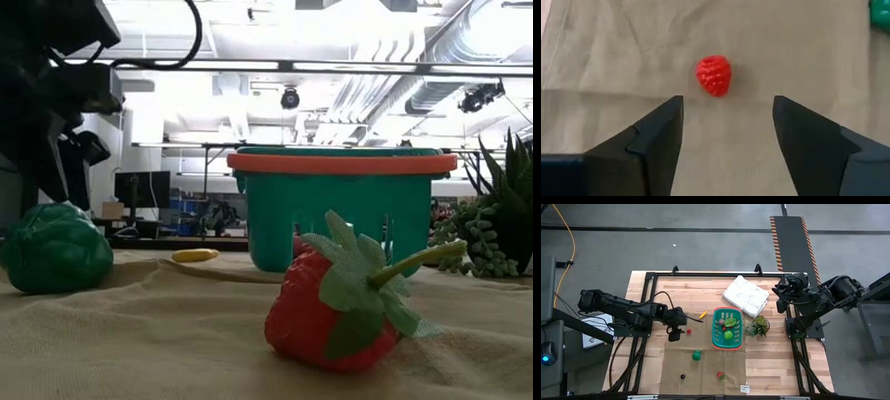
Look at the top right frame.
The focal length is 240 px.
Width-wise, the little red berry at pixel (715, 75) comes in at 0.02 m.
